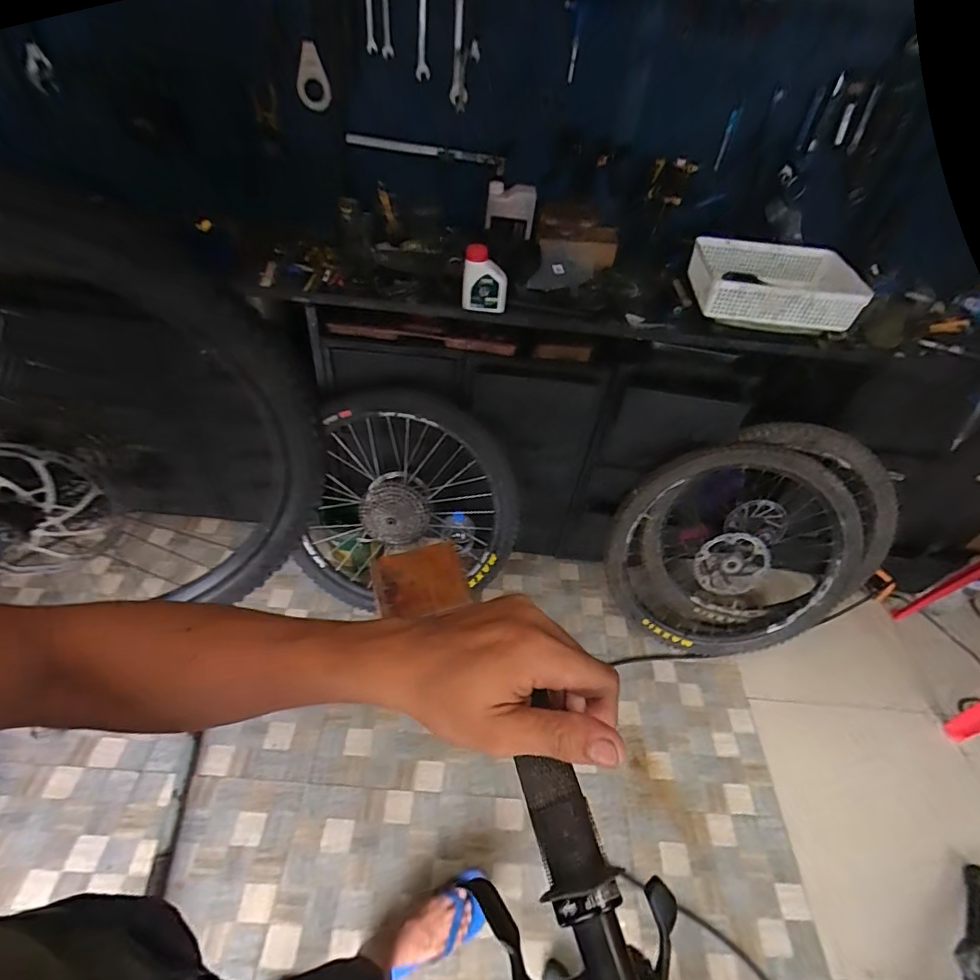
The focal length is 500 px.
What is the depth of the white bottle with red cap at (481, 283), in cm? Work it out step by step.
Edges: (484, 244), (480, 312)
Physical span ≈ 15.5 cm
Span in the image = √((484 - 480)² + (312 - 244)²) = 68 px
Distance = focal length × physical span / span in the image = 500 × 15.5 / 68 = 114.0 cm
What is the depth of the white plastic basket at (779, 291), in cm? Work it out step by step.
Edges: (687, 276), (873, 297)
Physical span ≈ 41.7 cm
Span in the image = √((873 - 687)² + (297 - 276)²) = 187 px
Distance = focal length × physical span / span in the image = 500 × 41.7 / 187 = 111.5 cm
